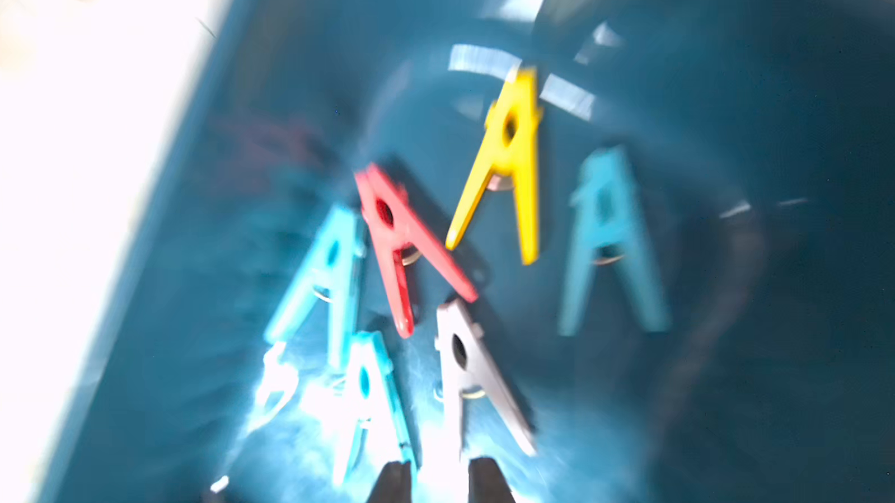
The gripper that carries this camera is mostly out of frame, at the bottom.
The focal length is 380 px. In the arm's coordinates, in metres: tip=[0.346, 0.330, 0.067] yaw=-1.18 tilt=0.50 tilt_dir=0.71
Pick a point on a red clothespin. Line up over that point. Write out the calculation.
Red clothespin: at (399, 231)
Going straight down, the gripper lands at: (468, 422)
Gap right in the image: about -0.024 m
Gap up in the image: about 0.067 m
Image right, in the arm's axes = (cos(yaw), sin(yaw)) = (cos(-1.18), sin(-1.18)) = (0.381, -0.925)
Image up, in the arm's axes = (-sin(yaw), cos(yaw)) = (0.925, 0.381)
Move = gap right * image right + gap up * image up = -0.024 * (0.381, -0.925) + 0.067 * (0.925, 0.381) = (0.053, 0.048) m
Goal = tip + move = (0.346, 0.330) + (0.053, 0.048) = (0.399, 0.378) m
Distance to move = sqrt(0.053^2 + 0.048^2) = 0.072 m
Lined up to begin with (within 0.02 m)? 0.072 >= 0.02, so no
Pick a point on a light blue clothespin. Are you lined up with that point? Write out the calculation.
Light blue clothespin: at (608, 221)
Going straight down, the gripper lands at: (468, 422)
Gap right in the image: about 0.049 m
Gap up in the image: about 0.070 m
Image right, in the arm's axes = (cos(yaw), sin(yaw)) = (cos(-1.18), sin(-1.18)) = (0.381, -0.925)
Image up, in the arm's axes = (-sin(yaw), cos(yaw)) = (0.925, 0.381)
Move = gap right * image right + gap up * image up = 0.049 * (0.381, -0.925) + 0.070 * (0.925, 0.381) = (0.083, -0.019) m
Goal = tip + move = (0.346, 0.330) + (0.083, -0.019) = (0.429, 0.311) m
Distance to move = sqrt(0.083^2 + (-0.019)^2) = 0.085 m
Lined up (within 0.02 m)? 0.085 >= 0.02, so no
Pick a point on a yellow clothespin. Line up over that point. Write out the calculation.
Yellow clothespin: at (507, 147)
Going straight down, the gripper lands at: (468, 422)
Gap right in the image: about 0.015 m
Gap up in the image: about 0.093 m
Image right, in the arm's axes = (cos(yaw), sin(yaw)) = (cos(-1.18), sin(-1.18)) = (0.381, -0.925)
Image up, in the arm's axes = (-sin(yaw), cos(yaw)) = (0.925, 0.381)
Move = gap right * image right + gap up * image up = 0.015 * (0.381, -0.925) + 0.093 * (0.925, 0.381) = (0.092, 0.022) m
Goal = tip + move = (0.346, 0.330) + (0.092, 0.022) = (0.438, 0.352) m
Distance to move = sqrt(0.092^2 + 0.022^2) = 0.095 m
Lined up to begin with (within 0.02 m)? 0.095 >= 0.02, so no
